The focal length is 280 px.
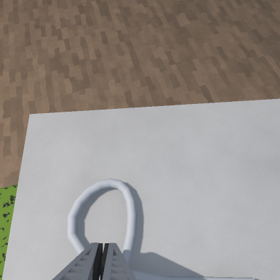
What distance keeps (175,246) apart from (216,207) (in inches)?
1.39

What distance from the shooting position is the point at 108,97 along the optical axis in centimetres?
111.7

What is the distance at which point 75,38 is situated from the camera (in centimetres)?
129.9

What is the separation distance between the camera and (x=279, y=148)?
20.1 centimetres

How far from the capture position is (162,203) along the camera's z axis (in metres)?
0.181

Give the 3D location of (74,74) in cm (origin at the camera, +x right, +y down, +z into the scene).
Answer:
(-27.7, -27.6, 118.2)

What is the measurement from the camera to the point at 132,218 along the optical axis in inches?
6.67

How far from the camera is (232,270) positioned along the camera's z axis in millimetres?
162

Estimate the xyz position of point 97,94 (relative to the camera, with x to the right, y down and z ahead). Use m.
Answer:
(-0.172, -0.183, 1.126)

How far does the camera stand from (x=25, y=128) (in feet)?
3.418

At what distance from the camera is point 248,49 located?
1258 millimetres

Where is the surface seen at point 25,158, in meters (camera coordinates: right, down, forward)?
(-0.080, 0.013, 0.196)

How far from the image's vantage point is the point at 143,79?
116.7cm
